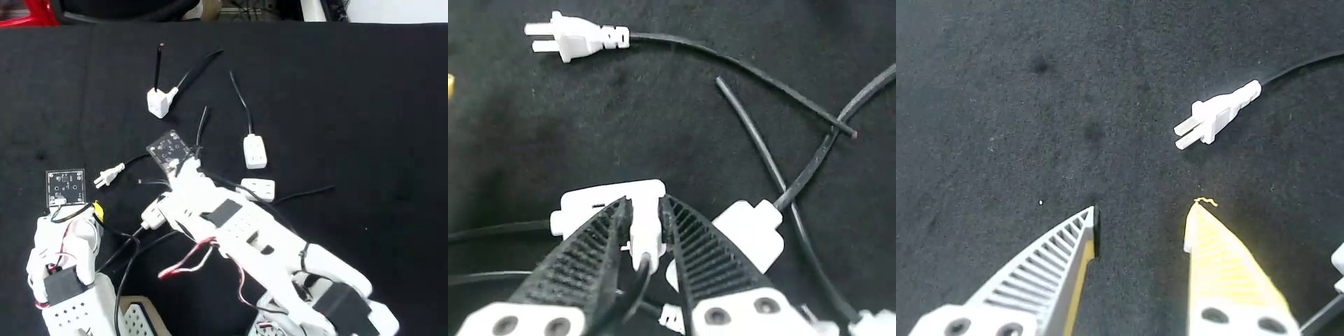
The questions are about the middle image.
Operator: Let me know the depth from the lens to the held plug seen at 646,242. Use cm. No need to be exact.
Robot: About 12 centimetres
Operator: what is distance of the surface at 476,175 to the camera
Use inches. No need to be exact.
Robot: About 7 inches
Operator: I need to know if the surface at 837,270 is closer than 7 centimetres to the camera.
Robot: Nope
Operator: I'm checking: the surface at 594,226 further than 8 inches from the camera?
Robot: Nope
